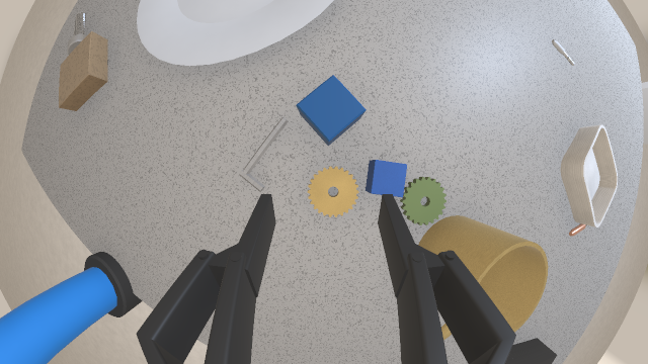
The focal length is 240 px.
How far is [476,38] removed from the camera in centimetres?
19.6

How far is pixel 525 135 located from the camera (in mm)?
202

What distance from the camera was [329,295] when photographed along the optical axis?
0.697ft

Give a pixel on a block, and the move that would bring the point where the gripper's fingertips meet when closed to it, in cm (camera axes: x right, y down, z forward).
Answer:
(386,178), offset (4.6, -1.8, 4.4)

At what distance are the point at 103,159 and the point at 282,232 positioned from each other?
0.24 meters

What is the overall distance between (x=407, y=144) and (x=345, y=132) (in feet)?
0.18

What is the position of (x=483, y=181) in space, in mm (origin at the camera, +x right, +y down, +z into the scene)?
(159, -1, 205)

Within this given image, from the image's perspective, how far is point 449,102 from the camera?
0.659ft

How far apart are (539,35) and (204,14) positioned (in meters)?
0.42

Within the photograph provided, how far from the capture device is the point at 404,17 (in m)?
0.20

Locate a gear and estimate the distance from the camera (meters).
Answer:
[336,200], 0.197 meters

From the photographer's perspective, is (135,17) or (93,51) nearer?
(93,51)

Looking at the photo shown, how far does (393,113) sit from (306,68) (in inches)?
3.45

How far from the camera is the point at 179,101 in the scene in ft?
0.66

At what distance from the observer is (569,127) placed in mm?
200

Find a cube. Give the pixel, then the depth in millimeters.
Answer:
(330, 109), 167 millimeters

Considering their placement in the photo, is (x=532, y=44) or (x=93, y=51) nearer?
(x=93, y=51)

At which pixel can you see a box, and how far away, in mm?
(83, 72), 164 mm

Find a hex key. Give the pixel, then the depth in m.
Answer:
(259,154), 0.199 m

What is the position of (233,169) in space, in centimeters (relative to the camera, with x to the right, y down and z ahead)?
(-8.1, -1.1, 20.6)

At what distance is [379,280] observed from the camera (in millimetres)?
211

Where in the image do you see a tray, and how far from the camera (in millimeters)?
(577, 179), 176 millimeters

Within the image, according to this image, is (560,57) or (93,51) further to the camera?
(560,57)
